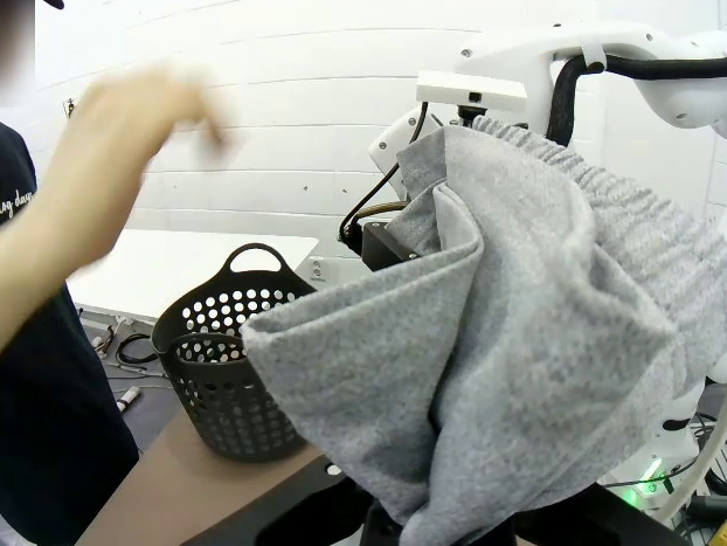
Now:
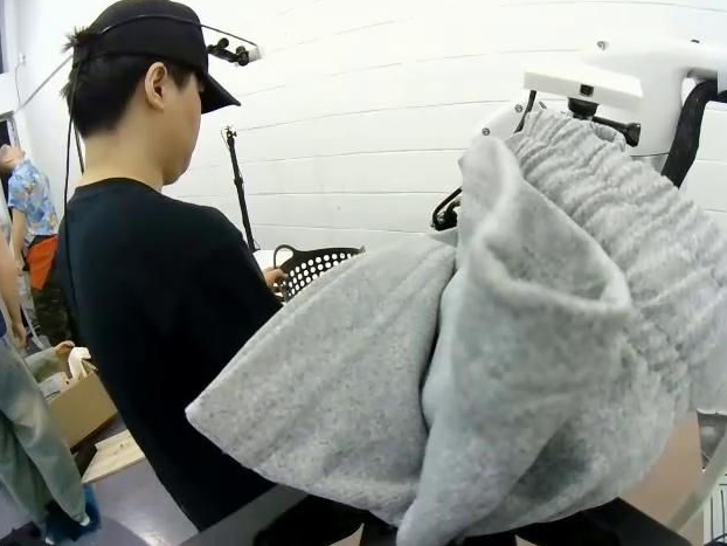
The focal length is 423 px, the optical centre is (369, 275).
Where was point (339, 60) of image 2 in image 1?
[186, 36]
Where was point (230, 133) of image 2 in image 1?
[72, 106]
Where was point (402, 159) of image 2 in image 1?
[238, 136]
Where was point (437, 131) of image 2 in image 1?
[274, 108]
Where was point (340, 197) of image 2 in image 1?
[177, 175]
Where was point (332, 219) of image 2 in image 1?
[168, 199]
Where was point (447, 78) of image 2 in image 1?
[287, 56]
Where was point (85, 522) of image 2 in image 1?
out of view
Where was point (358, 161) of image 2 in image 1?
[195, 139]
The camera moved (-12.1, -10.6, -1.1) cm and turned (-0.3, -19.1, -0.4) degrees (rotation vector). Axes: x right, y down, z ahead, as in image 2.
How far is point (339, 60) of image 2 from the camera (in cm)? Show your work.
In image 1: (186, 36)
Lens distortion: too large to triangulate
Estimated depth ~ 179.7 cm
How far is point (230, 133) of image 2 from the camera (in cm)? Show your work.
In image 1: (72, 106)
Lens distortion: too large to triangulate
Estimated depth ~ 170.9 cm
